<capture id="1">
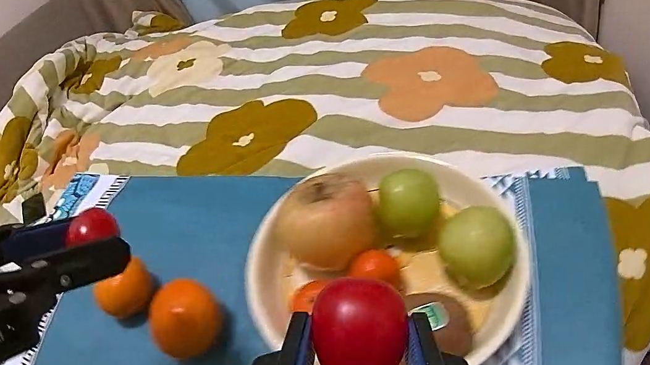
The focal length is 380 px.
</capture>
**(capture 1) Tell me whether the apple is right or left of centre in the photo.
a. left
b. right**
b

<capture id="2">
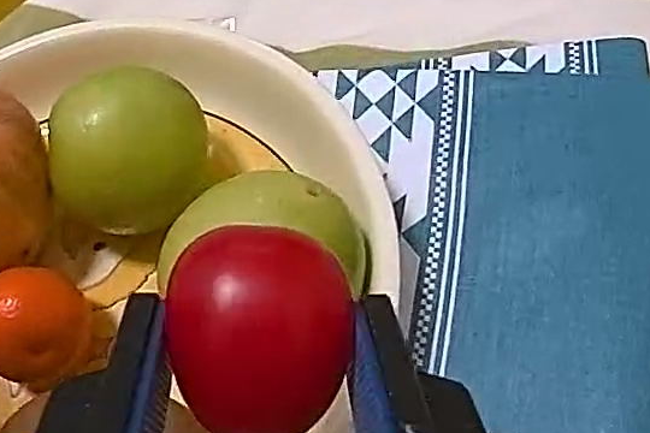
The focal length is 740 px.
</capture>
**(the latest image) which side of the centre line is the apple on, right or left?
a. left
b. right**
a

